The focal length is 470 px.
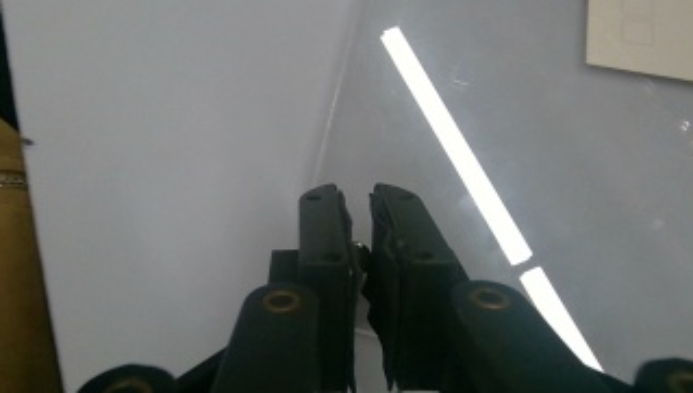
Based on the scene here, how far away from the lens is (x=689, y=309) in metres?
0.127

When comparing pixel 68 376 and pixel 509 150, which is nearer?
pixel 68 376

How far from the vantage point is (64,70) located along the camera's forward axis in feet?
0.473

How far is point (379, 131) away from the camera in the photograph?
13.4 centimetres

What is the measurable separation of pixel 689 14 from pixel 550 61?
0.048m

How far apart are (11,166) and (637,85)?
224 millimetres

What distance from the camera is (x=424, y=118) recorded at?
14.2 centimetres

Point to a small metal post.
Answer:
[359,252]

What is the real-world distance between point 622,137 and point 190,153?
4.93 inches

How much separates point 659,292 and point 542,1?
0.095m

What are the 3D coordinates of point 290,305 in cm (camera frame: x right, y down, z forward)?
(-0.8, 1.6, 6.8)

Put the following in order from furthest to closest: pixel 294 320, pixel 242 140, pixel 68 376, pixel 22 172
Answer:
pixel 22 172 → pixel 242 140 → pixel 68 376 → pixel 294 320

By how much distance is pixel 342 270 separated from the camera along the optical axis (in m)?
0.076

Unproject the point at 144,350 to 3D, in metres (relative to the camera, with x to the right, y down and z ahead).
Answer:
(-0.051, 0.039, 0.117)

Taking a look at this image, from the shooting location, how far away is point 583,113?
0.144 metres

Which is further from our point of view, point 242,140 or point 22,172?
point 22,172

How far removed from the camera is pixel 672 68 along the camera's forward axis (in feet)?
0.486

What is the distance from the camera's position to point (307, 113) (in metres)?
0.141
